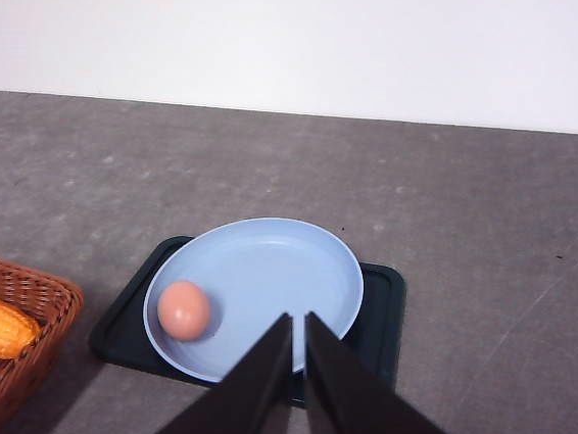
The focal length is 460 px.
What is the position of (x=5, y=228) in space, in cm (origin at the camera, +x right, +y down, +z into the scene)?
(-33.9, 1.3, 56.2)

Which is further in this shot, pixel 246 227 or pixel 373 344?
pixel 246 227

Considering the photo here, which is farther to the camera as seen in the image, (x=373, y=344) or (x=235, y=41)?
(x=235, y=41)

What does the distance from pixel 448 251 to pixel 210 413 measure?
0.456 m

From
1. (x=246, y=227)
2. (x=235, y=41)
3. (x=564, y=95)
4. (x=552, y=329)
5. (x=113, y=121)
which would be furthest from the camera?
(x=113, y=121)

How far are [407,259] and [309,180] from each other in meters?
0.187

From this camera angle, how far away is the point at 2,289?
42.1 centimetres

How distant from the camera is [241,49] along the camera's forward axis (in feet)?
2.425

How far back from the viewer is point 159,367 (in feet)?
1.281

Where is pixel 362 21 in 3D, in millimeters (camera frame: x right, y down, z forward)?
(105, -282, 667)

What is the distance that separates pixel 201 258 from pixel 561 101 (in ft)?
1.819

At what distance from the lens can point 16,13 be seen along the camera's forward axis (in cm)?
80.9

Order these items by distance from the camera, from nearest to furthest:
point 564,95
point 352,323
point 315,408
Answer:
point 315,408 < point 352,323 < point 564,95

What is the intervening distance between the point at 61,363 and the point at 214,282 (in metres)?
0.147

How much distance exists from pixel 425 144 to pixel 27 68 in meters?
0.734

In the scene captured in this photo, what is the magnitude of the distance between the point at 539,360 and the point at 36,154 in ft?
2.298

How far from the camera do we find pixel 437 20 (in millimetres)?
639

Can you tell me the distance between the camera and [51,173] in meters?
0.658

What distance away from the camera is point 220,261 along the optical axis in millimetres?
476

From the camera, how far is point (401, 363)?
0.388 metres

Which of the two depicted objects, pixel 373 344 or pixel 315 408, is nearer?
pixel 315 408

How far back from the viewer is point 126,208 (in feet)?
1.907

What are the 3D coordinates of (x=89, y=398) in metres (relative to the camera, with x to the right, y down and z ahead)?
(-0.160, 0.146, 0.377)
